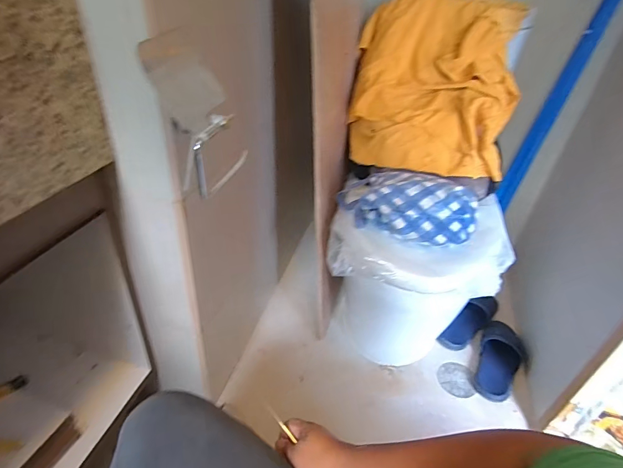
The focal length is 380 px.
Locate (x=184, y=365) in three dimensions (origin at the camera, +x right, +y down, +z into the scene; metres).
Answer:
(-0.272, 0.284, 0.814)

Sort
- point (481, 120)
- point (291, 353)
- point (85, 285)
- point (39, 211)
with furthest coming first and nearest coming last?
point (291, 353) > point (85, 285) > point (481, 120) > point (39, 211)

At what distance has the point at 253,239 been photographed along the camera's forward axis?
92.2 centimetres

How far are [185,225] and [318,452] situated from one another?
0.382 meters

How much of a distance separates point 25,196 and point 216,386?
61.4 centimetres

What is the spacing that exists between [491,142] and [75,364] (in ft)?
3.339

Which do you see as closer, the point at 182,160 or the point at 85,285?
the point at 182,160

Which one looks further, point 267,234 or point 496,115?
point 267,234

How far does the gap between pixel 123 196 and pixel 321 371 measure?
2.248ft

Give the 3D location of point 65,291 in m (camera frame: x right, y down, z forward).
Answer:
(-0.570, 0.135, 0.894)

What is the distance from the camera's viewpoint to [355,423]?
0.905 meters

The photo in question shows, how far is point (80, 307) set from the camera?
34.97 inches

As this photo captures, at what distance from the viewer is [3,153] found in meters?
0.407

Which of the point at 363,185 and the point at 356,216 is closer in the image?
the point at 356,216

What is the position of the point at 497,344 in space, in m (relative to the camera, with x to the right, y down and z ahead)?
(0.539, 0.321, 1.066)

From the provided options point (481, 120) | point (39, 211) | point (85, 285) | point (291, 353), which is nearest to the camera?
point (39, 211)

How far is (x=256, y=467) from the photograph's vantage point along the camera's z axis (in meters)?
0.457

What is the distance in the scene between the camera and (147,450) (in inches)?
18.58

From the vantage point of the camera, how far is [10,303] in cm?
87.2

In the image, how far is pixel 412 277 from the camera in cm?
73.5

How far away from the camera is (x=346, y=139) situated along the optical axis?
3.255ft

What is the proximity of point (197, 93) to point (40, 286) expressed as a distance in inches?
26.69

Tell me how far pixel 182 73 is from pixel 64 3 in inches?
5.21
